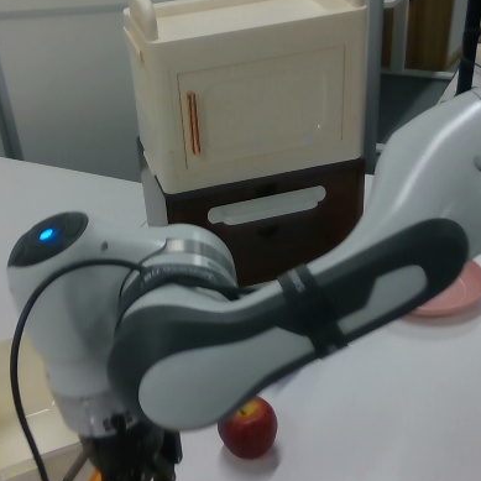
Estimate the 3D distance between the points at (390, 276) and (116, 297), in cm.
21.4
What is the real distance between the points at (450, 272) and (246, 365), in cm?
15.2
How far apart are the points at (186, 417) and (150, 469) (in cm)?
23.6
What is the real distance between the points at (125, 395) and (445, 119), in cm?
29.6
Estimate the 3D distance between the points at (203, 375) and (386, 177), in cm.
18.8
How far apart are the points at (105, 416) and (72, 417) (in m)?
0.031
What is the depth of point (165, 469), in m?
0.739
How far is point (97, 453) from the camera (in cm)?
66.5
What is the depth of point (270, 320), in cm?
49.7
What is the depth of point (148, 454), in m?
0.674
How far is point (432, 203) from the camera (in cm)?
50.2
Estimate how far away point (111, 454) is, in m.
0.660
